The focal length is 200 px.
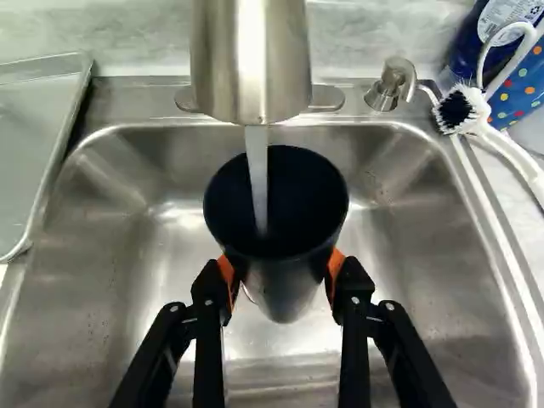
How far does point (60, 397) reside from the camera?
0.214 m

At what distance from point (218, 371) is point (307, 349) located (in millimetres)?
346

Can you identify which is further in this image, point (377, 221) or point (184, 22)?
point (377, 221)

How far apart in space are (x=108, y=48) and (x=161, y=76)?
0.261 feet

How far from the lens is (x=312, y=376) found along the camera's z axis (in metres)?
0.338

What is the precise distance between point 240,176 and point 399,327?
0.124 m

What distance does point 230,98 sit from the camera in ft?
0.244

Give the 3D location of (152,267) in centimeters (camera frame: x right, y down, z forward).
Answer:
(-24.7, 10.8, 39.2)

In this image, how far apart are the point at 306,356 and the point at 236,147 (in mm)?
387

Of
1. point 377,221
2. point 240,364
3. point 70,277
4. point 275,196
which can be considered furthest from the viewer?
point 377,221

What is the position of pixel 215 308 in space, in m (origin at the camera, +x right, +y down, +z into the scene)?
(-0.038, 0.057, 0.120)

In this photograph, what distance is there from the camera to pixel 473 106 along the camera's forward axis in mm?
266

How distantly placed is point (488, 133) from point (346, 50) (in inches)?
9.78

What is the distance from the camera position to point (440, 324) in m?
0.307

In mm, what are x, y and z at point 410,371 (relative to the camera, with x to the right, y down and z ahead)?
(58, 70, 88)

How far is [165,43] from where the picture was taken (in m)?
0.302

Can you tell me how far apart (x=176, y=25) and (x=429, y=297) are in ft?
1.865

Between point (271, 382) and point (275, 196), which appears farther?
point (271, 382)

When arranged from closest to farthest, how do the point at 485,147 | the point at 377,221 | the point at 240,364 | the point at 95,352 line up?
the point at 95,352 → the point at 485,147 → the point at 240,364 → the point at 377,221

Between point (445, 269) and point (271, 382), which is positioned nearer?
point (445, 269)

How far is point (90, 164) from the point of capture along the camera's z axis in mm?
280

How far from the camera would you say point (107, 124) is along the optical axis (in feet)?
0.941

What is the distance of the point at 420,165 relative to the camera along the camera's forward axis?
12.97 inches
